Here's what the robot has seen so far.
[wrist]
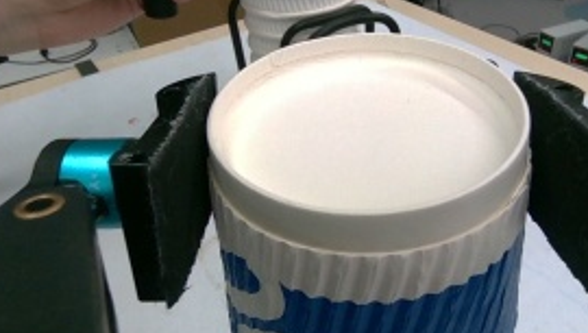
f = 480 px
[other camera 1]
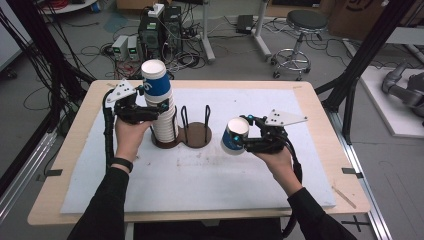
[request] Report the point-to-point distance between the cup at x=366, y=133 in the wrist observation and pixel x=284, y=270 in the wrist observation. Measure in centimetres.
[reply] They're about 3.0 cm apart.
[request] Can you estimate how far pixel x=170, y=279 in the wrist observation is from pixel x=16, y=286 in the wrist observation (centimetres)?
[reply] approx 3.0 cm
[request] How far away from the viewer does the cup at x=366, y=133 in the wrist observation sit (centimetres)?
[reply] I'd say 9.0 cm.
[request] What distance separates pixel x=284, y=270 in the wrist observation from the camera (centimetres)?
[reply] That's 7.9 cm.
